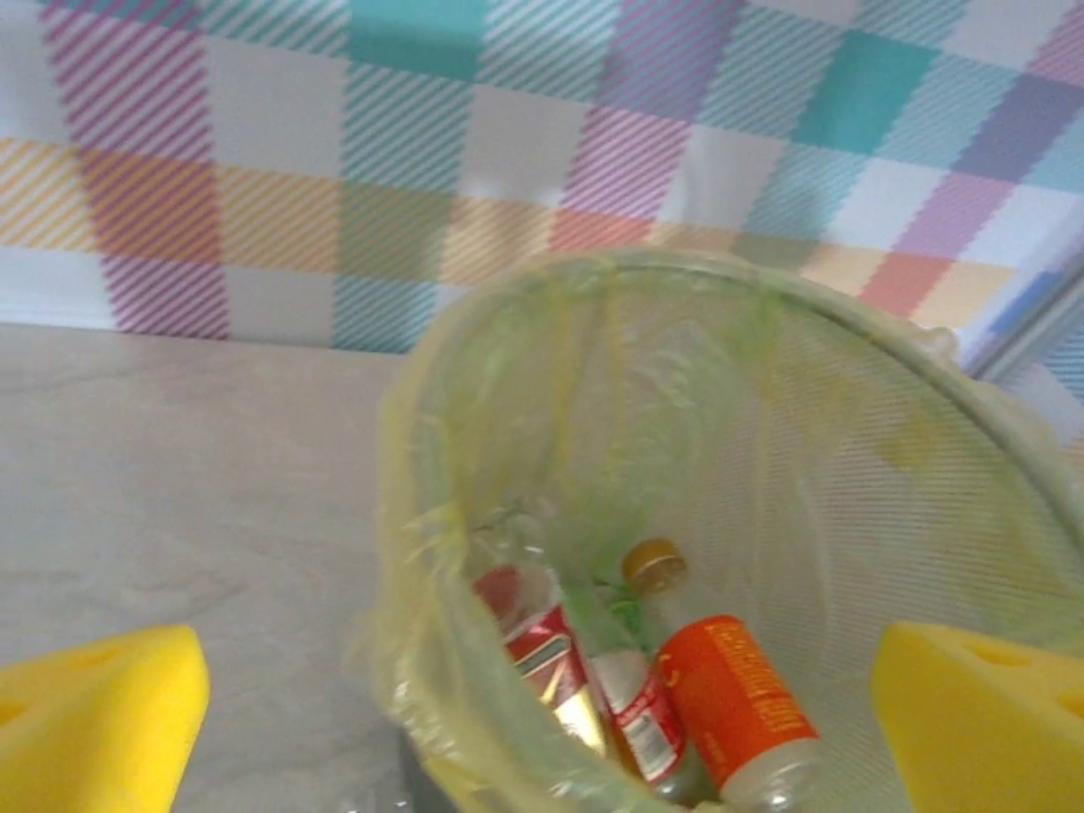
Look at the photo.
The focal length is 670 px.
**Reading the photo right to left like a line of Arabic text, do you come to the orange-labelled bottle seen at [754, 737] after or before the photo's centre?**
before

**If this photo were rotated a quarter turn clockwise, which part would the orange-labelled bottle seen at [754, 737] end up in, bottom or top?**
bottom

